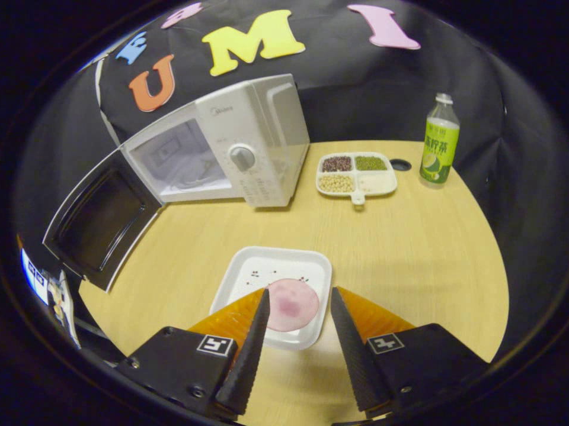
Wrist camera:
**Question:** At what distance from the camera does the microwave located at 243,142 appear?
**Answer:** It's about 238 mm away.

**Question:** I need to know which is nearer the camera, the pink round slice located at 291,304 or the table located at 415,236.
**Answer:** The pink round slice is the nearer one.

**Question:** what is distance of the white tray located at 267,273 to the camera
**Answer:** The camera is 257 mm from the white tray located at 267,273.

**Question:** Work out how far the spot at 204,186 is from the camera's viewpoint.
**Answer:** It's 418 mm away.

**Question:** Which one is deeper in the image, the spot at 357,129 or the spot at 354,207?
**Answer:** the spot at 357,129

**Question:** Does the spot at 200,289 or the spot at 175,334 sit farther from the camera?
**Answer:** Looks like the spot at 200,289.

